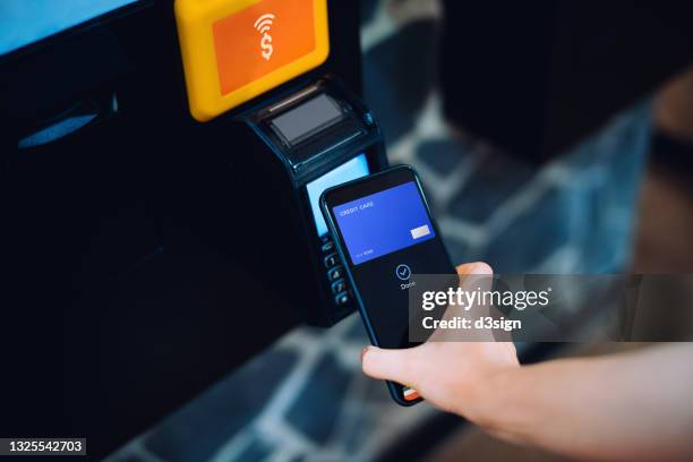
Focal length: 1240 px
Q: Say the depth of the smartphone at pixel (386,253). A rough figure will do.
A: 78cm.
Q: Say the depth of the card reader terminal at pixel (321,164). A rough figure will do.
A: 74cm.
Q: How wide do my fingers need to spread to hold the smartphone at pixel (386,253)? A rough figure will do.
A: 6cm.
